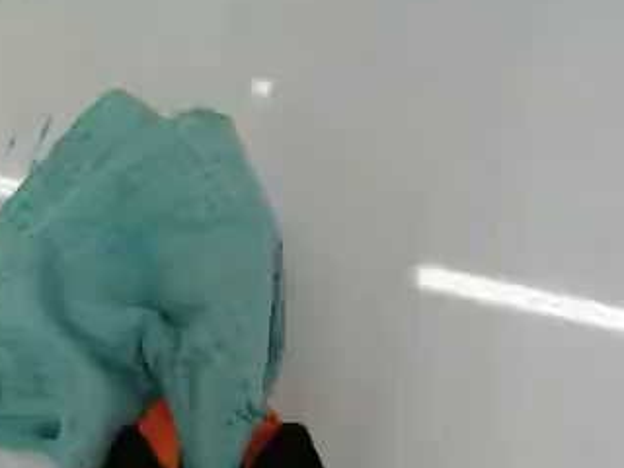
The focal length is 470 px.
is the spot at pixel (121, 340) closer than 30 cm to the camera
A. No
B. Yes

B

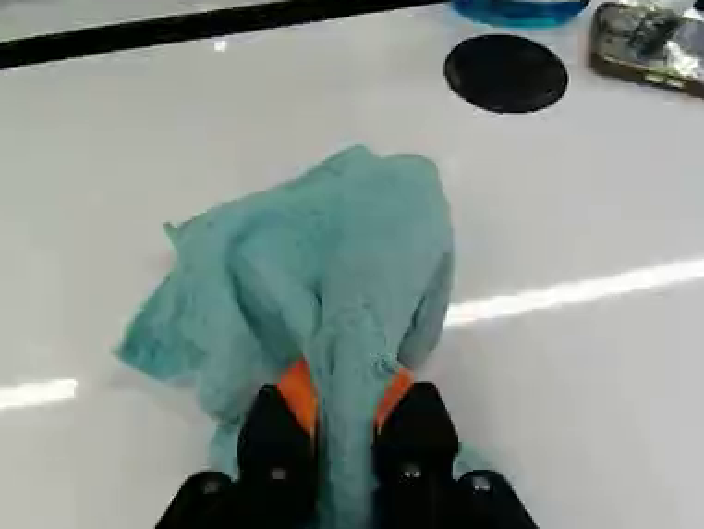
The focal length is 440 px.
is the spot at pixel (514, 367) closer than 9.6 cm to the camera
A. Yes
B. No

B

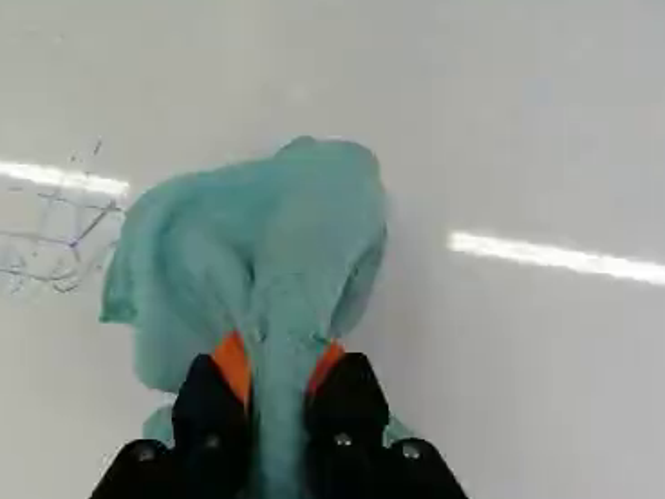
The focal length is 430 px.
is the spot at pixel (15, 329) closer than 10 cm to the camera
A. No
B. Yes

A

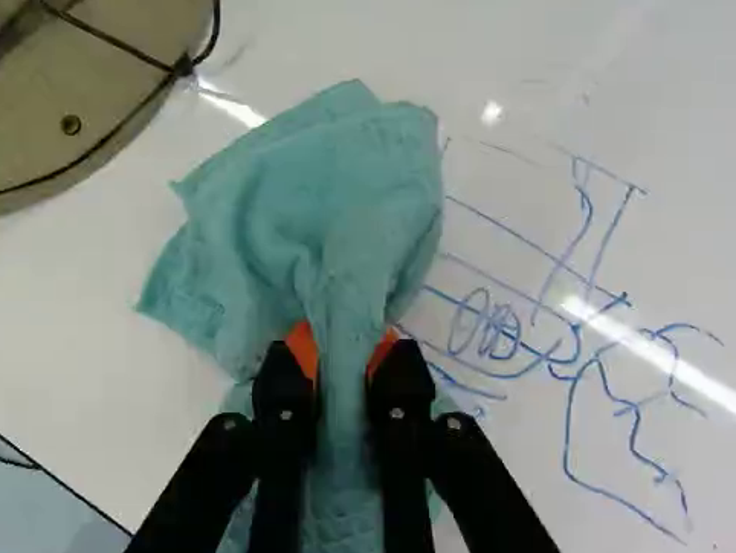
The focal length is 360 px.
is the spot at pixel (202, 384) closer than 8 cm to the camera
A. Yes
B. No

B

